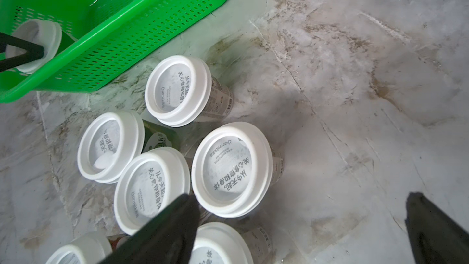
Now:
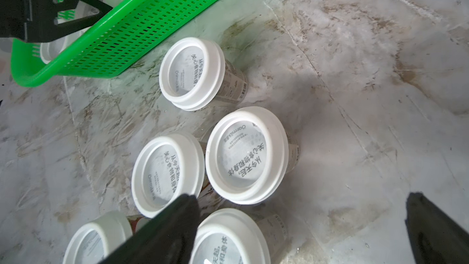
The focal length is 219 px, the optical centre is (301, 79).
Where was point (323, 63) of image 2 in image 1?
[305, 79]
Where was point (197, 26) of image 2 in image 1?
[183, 42]
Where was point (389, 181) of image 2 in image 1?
[367, 190]
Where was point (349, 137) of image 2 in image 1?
[330, 149]
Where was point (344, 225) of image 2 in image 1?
[326, 234]
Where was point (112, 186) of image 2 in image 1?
[88, 207]
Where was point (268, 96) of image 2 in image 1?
[253, 110]
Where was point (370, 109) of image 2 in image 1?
[349, 122]
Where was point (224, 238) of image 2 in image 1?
[209, 252]
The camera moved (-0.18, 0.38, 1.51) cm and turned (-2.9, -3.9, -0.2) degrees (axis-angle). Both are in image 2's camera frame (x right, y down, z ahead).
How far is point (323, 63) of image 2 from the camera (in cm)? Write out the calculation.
Match in image 1: (305, 79)
Lens distortion: small
With the camera's turn undone = (305, 79) rotated by (2.9, 3.9, 0.2) degrees = (320, 68)
Disparity in y = 68 - 63 = 5 px, too small to triangulate
Depth by eye ≈ 25.4 cm
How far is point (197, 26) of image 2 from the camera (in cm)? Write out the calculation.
Match in image 1: (183, 42)
Lens distortion: small
With the camera's turn undone = (183, 42) rotated by (2.9, 3.9, 0.2) degrees = (201, 32)
Disparity in y = 32 - 26 = 6 px, too small to triangulate
Depth by eye ≈ 34.0 cm
